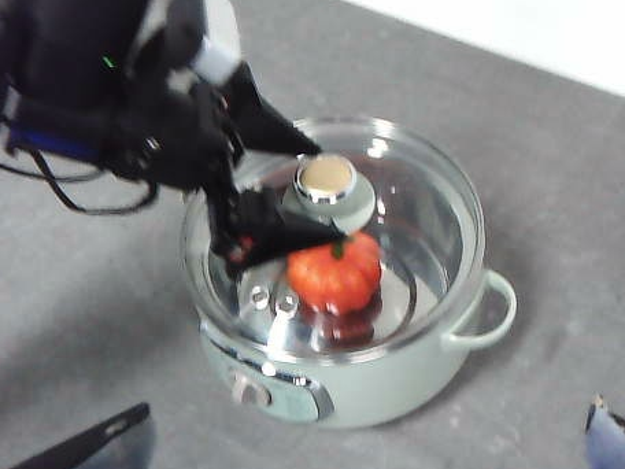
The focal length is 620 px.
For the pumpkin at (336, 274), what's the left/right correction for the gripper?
Left by 2.9 cm.
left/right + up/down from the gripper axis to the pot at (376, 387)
Right by 0.3 cm and down by 15.4 cm.
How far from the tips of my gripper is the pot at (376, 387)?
32.9 cm.
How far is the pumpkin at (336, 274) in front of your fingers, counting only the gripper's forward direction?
36.6 cm.
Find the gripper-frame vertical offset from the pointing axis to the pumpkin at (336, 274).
Down by 9.1 cm.
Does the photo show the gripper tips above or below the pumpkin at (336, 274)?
Below.
